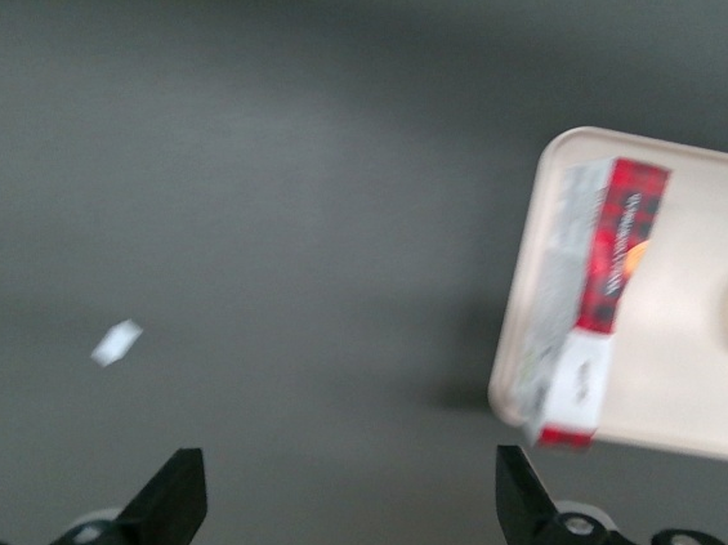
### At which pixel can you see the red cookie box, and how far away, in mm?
(x=593, y=298), 338 millimeters

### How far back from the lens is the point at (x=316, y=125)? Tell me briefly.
Roughly 432 millimeters from the viewpoint.

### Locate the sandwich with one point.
There isn't a sandwich in this view.

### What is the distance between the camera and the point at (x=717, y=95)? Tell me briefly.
421 millimeters, roughly.

